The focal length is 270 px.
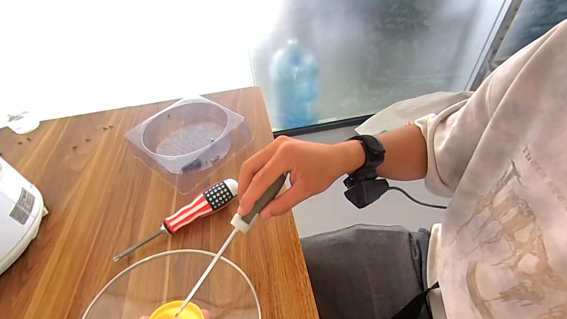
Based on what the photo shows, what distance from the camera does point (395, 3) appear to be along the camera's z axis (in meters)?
1.201

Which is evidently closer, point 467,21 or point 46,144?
point 46,144

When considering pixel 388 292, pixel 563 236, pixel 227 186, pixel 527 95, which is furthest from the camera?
pixel 388 292

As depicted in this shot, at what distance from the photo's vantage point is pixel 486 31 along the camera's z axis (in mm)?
1396

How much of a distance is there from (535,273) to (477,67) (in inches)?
65.61

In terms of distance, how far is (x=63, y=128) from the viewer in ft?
1.981

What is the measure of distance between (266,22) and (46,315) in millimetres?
1175

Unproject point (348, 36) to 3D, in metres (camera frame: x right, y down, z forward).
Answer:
(0.334, -0.635, 1.390)

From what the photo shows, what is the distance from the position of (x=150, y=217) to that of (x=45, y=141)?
36.5cm

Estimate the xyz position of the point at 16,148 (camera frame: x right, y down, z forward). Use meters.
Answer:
(-0.558, -0.022, 0.564)

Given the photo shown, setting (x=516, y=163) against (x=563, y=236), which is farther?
(x=516, y=163)

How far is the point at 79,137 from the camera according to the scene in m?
0.572

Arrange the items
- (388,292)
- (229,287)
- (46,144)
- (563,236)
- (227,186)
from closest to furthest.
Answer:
1. (563,236)
2. (229,287)
3. (227,186)
4. (388,292)
5. (46,144)

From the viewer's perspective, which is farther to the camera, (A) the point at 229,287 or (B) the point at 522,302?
(A) the point at 229,287

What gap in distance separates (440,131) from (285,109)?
44.38 inches

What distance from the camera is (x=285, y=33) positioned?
1277 millimetres

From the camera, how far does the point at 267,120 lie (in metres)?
0.544

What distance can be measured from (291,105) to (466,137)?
1.163 m

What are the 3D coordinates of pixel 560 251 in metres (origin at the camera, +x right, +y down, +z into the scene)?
(0.219, 0.072, 0.213)

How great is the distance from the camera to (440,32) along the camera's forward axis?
4.611 feet

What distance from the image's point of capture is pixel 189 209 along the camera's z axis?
1.249ft

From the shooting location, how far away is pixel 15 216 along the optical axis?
1.166 ft

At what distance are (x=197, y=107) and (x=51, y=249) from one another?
34.8 centimetres
